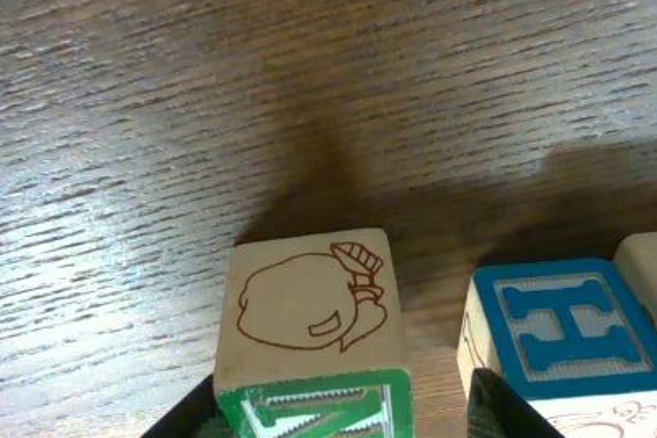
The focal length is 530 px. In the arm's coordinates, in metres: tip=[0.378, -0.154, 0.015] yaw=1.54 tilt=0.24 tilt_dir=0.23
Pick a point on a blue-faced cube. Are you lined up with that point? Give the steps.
Blue-faced cube: pixel (558, 327)
Where the gripper would land: (348, 399)
Error right in the image ≈ 0.039 m
Error up in the image ≈ 0.010 m
Image right, in the arm's axes = (cos(yaw), sin(yaw)) = (cos(1.54), sin(1.54)) = (0.031, 1.000)
Image up, in the arm's axes = (-sin(yaw), cos(yaw)) = (-1.000, 0.031)
Move = error right * image right + error up * image up = 0.039 * (0.031, 1.000) + 0.010 * (-1.000, 0.031) = (-0.009, 0.039) m
Target = tip + move = (0.378, -0.154) + (-0.009, 0.039) = (0.369, -0.115) m
Length of the move = sqrt((-0.009)^2 + 0.039^2) = 0.040 m
Lined up (within 0.02 m)? 0.040 >= 0.02, so no
